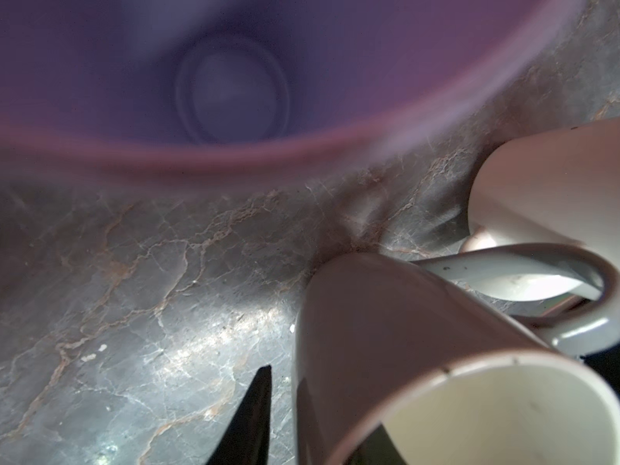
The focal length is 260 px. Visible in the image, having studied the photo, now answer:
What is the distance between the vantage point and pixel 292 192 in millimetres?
148

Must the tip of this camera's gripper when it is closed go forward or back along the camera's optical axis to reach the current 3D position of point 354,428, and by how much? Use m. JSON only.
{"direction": "back", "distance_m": 0.037}

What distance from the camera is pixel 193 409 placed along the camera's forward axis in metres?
0.151

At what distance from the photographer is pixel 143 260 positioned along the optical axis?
0.135 metres

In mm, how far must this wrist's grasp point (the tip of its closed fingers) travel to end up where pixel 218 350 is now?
76

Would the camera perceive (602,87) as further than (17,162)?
Yes

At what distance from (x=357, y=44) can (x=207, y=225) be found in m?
0.124

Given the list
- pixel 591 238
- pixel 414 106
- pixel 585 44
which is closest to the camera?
pixel 591 238

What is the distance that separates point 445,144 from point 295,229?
0.353ft

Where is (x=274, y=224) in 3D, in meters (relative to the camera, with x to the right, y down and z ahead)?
(-0.020, -0.004, 0.148)

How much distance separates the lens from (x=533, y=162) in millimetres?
138

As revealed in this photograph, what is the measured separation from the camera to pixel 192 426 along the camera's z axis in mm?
152

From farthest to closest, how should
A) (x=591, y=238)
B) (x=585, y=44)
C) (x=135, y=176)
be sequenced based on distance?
1. (x=585, y=44)
2. (x=135, y=176)
3. (x=591, y=238)

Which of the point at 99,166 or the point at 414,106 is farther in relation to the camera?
the point at 414,106

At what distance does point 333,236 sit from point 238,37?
0.361 feet

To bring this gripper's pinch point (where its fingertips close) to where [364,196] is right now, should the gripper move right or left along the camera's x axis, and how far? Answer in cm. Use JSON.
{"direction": "right", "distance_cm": 3.6}

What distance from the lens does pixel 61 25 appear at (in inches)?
4.48

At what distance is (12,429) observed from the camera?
0.429 ft

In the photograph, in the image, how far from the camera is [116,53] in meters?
0.120

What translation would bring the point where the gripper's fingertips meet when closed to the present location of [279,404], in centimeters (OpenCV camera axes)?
(-1.6, 5.0, 6.9)

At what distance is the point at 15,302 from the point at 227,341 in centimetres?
10.3

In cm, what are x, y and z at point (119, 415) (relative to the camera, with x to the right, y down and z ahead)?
(-10.5, 9.5, 14.2)

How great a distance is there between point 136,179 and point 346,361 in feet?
0.415

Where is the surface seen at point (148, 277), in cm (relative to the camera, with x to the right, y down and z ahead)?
(-8.5, 2.2, 13.6)

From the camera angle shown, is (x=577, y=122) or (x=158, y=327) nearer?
(x=158, y=327)

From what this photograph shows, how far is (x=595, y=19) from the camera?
0.179 metres

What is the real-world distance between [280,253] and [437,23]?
0.512 ft
